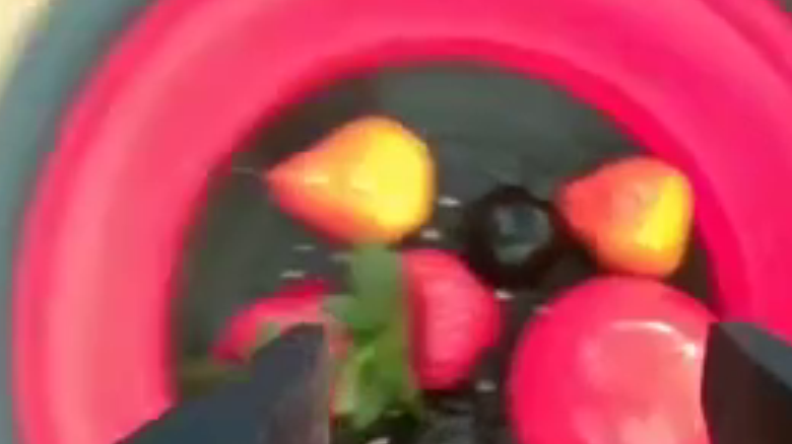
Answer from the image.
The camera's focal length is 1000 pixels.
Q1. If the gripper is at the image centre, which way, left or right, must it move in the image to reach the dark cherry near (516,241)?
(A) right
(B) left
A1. (A)

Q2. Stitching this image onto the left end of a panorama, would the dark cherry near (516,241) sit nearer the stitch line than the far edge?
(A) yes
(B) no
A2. (A)

